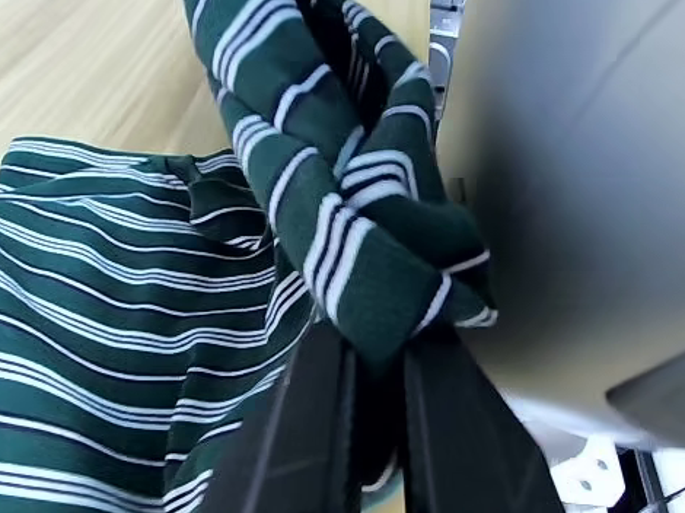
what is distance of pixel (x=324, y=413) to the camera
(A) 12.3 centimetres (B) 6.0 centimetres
B
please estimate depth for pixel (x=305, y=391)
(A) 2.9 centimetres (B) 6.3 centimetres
B
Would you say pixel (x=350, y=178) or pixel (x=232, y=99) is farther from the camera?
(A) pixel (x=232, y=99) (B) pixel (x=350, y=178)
A
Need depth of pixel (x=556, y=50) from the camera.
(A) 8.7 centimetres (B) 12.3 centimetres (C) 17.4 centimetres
A
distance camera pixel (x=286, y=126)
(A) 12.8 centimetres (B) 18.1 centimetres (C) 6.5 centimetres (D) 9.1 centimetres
D
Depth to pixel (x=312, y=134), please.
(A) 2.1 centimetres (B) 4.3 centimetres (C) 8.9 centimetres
C
